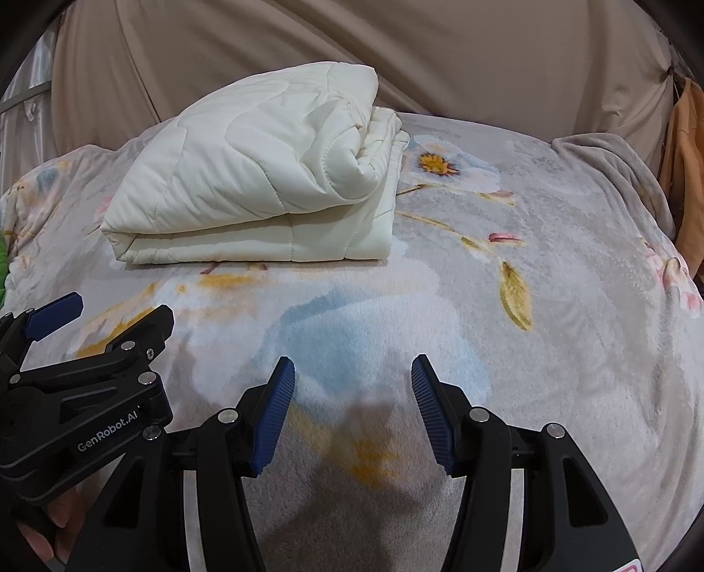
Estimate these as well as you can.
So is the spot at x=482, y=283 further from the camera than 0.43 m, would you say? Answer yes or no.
no
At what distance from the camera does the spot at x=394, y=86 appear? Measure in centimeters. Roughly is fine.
Roughly 41 cm from the viewpoint.
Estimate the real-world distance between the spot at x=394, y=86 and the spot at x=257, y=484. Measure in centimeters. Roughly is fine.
Around 60 cm, point to point.
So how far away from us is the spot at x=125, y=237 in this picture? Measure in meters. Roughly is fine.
Maybe 0.19 m.
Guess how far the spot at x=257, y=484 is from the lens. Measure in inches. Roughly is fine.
4 in or so.
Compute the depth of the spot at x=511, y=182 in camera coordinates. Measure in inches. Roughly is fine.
Close to 12 in.
